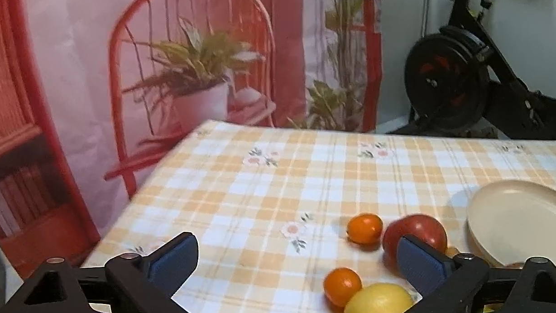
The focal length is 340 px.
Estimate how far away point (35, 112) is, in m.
0.446
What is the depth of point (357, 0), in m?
0.955
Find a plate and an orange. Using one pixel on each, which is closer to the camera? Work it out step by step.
Plate: pixel (517, 221), depth ≈ 36.8 cm
Orange: pixel (341, 285), depth ≈ 28.7 cm
Comparison: 28.7 < 36.8
Answer: orange
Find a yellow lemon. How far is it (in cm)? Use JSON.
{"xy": [376, 305], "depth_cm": 24.4}
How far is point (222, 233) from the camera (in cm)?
39.7
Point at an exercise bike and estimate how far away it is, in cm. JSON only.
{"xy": [452, 90], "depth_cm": 137.6}
